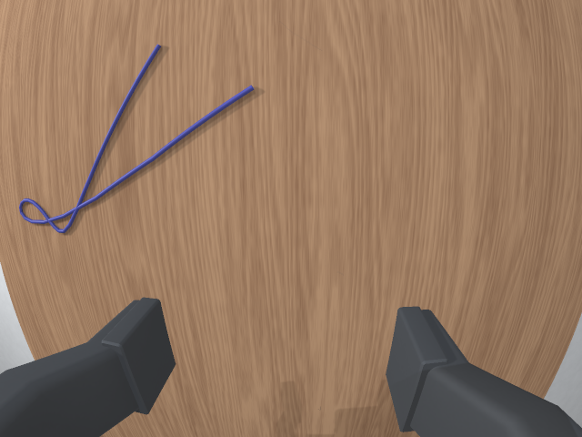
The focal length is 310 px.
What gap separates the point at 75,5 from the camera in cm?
17.8

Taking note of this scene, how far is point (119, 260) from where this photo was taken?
0.226m

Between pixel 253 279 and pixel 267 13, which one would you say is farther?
pixel 253 279

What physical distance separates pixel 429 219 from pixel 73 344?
1.190ft

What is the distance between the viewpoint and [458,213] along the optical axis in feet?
0.629

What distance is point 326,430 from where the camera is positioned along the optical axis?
9.85 inches

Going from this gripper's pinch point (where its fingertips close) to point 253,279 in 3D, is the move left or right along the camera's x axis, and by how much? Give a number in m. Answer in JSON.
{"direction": "left", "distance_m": 0.022}

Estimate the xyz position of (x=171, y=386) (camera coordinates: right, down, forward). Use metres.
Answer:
(-0.116, 0.162, 0.255)

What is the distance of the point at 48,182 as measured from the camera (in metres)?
0.218

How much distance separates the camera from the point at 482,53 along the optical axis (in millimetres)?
164

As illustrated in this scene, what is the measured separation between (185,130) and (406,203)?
0.503ft

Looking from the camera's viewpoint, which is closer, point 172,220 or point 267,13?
point 267,13

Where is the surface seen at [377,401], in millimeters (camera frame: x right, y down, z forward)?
(76, 162, 236)

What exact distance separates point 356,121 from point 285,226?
82 mm

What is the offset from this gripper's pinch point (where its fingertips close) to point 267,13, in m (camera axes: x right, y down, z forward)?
(-0.011, -0.170, 0.089)

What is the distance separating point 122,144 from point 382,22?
20.1 cm

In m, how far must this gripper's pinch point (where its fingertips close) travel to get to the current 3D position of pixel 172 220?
0.156

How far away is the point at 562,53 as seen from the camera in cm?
15.2

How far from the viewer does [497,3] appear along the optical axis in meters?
0.151

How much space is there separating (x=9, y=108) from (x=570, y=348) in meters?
1.859

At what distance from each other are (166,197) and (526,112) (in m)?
0.267

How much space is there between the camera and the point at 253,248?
212mm

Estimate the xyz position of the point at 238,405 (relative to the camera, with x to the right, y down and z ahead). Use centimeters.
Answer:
(-4.9, 17.4, 25.1)
